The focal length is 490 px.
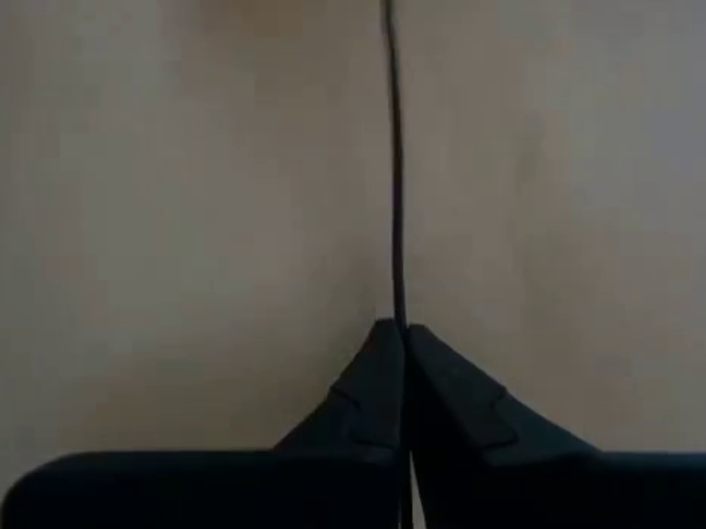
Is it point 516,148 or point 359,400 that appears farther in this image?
point 516,148

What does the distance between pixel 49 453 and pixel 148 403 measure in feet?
0.077

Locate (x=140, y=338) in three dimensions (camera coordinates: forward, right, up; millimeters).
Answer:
(109, -47, -16)

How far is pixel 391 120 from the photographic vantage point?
4.56 inches

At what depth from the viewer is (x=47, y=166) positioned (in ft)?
0.369

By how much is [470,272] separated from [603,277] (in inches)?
1.22

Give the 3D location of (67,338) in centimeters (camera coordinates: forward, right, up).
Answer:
(10.9, -6.3, -1.6)

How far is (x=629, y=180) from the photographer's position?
4.56 inches

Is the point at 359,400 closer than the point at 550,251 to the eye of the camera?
Yes

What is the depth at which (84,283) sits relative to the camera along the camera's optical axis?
110 millimetres

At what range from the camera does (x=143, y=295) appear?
0.362 feet

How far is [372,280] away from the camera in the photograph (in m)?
0.112

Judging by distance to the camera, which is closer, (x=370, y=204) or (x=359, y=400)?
(x=359, y=400)

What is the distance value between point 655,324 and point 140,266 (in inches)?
4.63

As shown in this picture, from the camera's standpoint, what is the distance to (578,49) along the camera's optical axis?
119mm

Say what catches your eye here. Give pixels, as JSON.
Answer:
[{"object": "wire", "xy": [396, 157]}]

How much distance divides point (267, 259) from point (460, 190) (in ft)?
0.154

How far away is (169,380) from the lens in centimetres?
10.9
